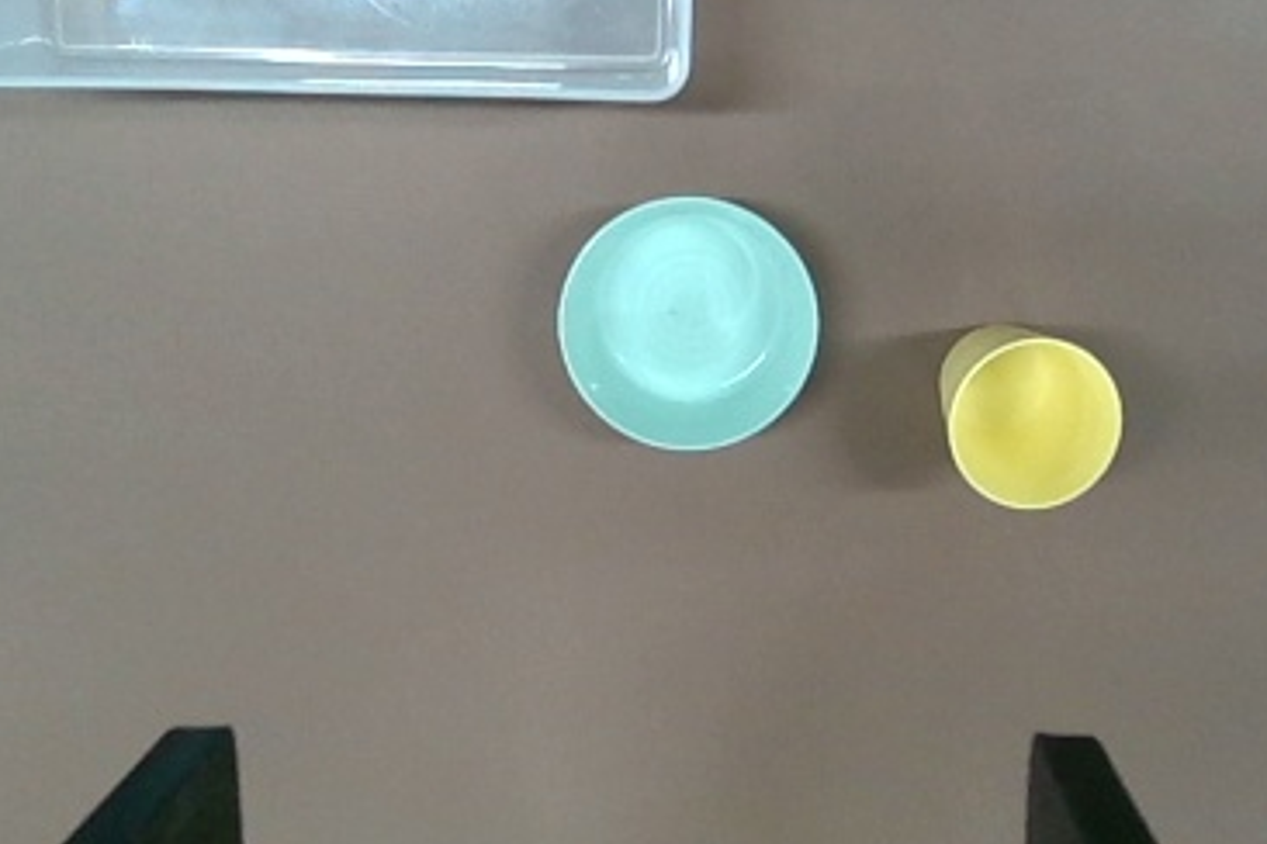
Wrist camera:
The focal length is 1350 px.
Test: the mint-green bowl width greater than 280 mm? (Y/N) N
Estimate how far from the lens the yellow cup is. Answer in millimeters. 641 mm
